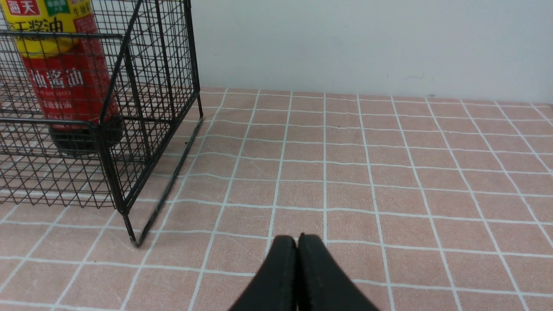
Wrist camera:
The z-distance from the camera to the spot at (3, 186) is 415 mm.
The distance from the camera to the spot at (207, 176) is 452 mm.
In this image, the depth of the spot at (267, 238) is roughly 372 mm.
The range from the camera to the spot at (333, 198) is 424 mm.
